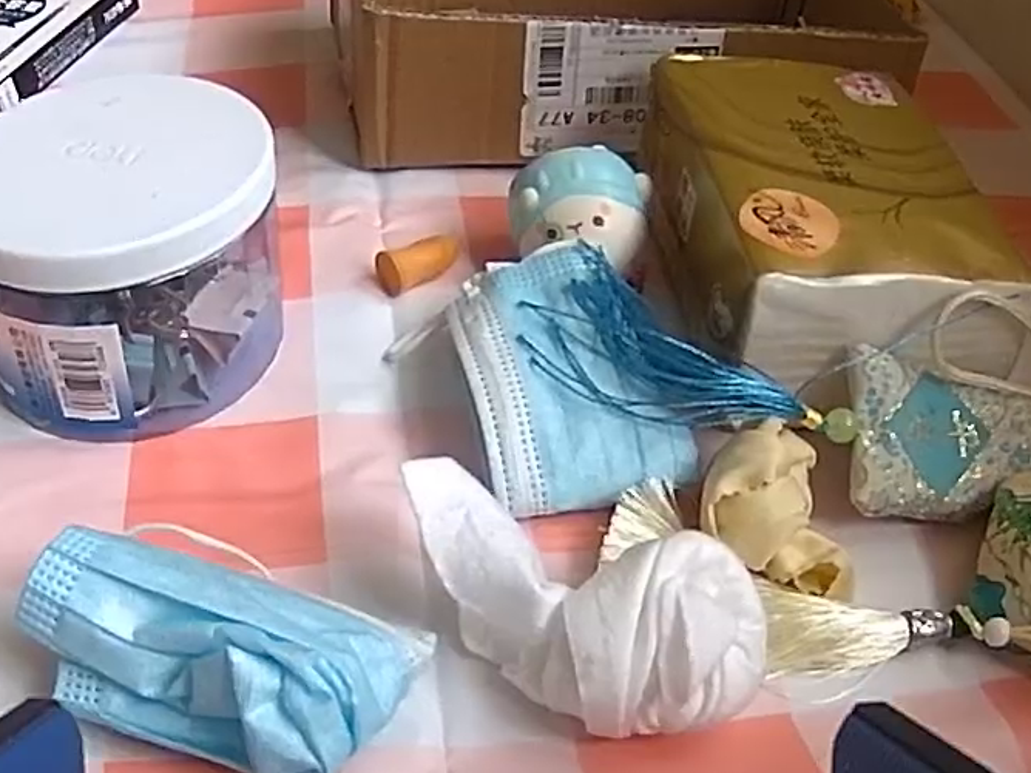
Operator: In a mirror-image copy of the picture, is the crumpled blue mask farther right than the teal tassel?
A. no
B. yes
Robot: B
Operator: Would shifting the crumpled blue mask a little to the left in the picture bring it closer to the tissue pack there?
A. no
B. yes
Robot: A
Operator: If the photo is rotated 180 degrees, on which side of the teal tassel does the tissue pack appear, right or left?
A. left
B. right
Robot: A
